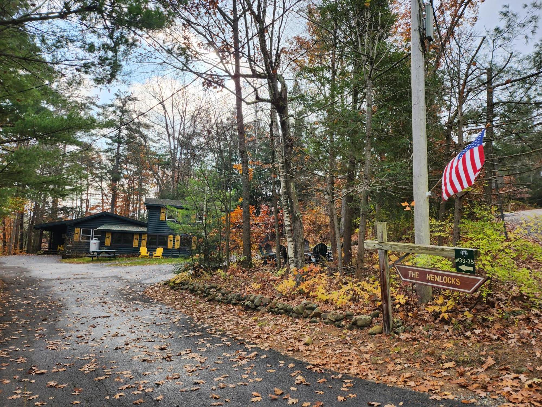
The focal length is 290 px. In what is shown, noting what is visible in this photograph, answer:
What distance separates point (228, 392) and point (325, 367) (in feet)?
4.86

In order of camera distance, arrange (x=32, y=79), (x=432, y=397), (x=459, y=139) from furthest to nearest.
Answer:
(x=32, y=79), (x=459, y=139), (x=432, y=397)

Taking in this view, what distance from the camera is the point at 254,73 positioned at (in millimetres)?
7910

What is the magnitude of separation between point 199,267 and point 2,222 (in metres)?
29.0

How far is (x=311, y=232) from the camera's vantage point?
67.2 ft

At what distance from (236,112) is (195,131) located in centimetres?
592

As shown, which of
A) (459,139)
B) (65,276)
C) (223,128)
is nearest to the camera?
(459,139)

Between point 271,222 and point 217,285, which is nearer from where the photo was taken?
point 217,285

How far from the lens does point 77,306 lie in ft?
29.0

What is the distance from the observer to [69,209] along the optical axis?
34500 mm

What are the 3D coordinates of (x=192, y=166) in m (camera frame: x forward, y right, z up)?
(14.40, -3.89, 1.81)

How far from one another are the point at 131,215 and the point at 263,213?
82.5 feet

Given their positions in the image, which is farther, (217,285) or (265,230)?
(265,230)

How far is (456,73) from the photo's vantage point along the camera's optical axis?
7.03 m

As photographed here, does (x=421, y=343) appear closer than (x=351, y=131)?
Yes

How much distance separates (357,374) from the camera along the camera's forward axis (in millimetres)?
3998

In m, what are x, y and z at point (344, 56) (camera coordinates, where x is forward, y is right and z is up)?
(9.97, 2.52, 5.00)

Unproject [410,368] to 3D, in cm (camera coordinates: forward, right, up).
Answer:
(400, 191, -226)

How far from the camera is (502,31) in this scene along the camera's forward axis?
22.2 ft

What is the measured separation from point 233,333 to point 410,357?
354cm

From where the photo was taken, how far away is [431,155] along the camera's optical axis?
8.36 m

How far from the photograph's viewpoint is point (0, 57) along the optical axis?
700cm

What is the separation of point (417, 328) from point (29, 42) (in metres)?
10.1
